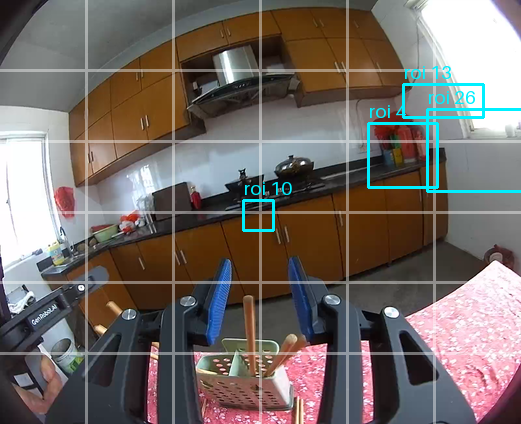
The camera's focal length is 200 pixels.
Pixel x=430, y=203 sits 4 feet from the camera.
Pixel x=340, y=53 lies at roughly 4 feet from the camera.
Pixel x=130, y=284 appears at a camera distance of 5 feet.
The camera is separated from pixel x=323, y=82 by 4 feet.
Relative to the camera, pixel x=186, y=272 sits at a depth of 5 feet.
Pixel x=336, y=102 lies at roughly 5 feet from the camera.
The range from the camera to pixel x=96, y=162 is 5 feet.
